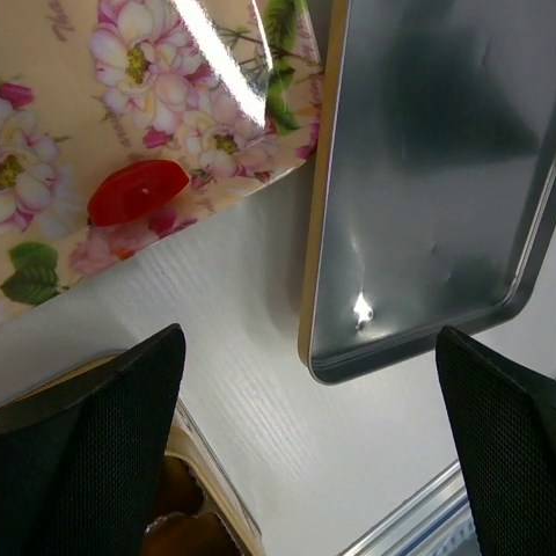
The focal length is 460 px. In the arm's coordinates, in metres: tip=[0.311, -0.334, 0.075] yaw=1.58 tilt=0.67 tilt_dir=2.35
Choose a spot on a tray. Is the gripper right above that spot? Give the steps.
Tray: at (463, 103)
Spot straight below the gripper: (243, 274)
Gap right in the image ≈ 0.114 m
Gap up in the image ≈ 0.066 m
Image right, in the arm's axes = (cos(yaw), sin(yaw)) = (cos(1.58), sin(1.58)) = (-0.009, 1.000)
Image up, in the arm's axes = (-sin(yaw), cos(yaw)) = (-1.000, -0.009)
Move = gap right × image right + gap up × image up = 0.114 × (-0.009, 1.000) + 0.066 × (-1.000, -0.009) = (-0.067, 0.113) m
Goal = tip + move = (0.311, -0.334) + (-0.067, 0.113) = (0.244, -0.221) m
Length of the move = √((-0.067)² + 0.113²) = 0.131 m
Lined up (within 0.02 m)? 0.131 ≥ 0.02, so no
